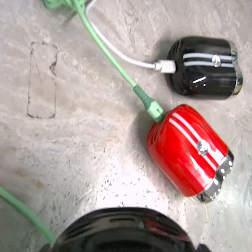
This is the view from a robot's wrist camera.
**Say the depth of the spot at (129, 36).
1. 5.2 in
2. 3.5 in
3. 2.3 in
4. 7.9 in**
4

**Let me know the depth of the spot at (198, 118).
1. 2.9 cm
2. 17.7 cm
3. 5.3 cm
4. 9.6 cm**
2

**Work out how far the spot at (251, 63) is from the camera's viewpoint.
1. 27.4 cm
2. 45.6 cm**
1

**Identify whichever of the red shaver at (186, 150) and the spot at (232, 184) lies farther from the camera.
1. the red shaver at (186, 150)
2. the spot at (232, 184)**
2

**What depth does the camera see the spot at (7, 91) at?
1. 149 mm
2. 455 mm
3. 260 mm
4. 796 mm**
1

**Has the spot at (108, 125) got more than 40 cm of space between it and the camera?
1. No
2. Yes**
1

